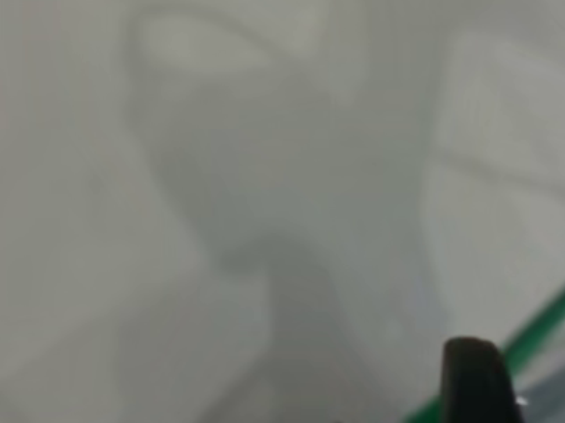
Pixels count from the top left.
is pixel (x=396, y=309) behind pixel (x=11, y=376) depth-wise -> yes
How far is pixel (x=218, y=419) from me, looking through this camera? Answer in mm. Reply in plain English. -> Looking through the camera, pixel (x=218, y=419) is about 303 mm away.
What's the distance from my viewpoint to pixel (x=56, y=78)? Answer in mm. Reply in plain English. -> In this image, the depth of pixel (x=56, y=78) is roughly 332 mm.
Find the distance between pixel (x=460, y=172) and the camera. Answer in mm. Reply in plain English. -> Relative to the camera, pixel (x=460, y=172) sits at a depth of 378 mm.
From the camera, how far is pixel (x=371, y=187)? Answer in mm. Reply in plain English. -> The estimated depth of pixel (x=371, y=187) from the camera is 360 mm.
